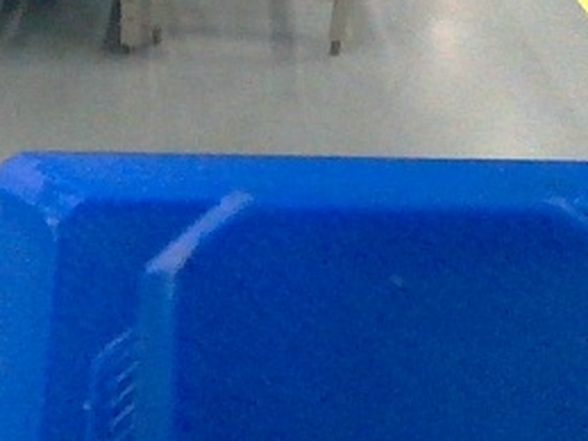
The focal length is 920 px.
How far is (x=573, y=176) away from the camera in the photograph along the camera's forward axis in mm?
71

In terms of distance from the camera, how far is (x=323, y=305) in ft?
0.210

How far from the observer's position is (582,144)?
2.190 metres

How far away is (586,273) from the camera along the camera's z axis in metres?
0.067

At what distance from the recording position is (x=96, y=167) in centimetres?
6.9

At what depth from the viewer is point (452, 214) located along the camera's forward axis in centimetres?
6.5

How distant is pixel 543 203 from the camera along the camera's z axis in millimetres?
67

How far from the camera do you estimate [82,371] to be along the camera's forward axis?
0.063 metres

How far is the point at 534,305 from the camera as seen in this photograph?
67 mm
